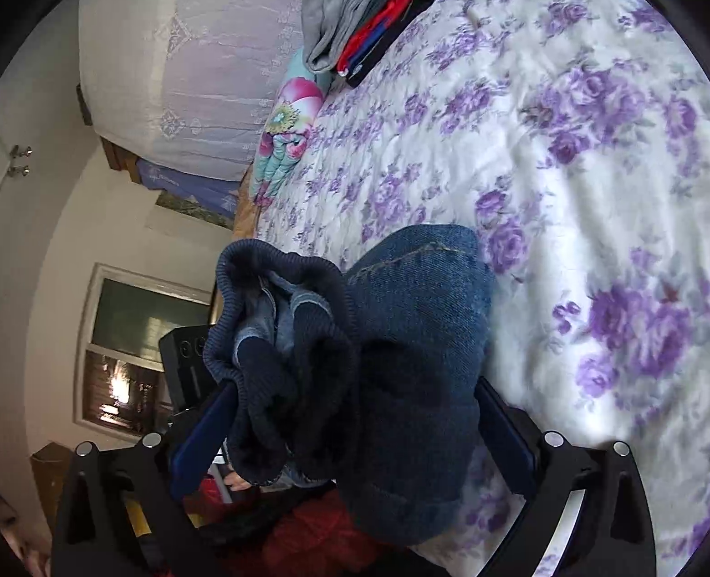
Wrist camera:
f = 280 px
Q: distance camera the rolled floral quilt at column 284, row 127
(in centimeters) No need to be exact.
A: about 54 centimeters
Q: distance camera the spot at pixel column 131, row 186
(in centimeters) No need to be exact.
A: about 150 centimeters
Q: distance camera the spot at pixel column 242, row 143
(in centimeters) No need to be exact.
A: about 106 centimeters
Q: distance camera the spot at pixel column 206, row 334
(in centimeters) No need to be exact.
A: about 29 centimeters
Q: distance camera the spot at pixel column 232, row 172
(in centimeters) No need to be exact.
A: about 123 centimeters
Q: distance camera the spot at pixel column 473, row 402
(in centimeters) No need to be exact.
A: about 9 centimeters
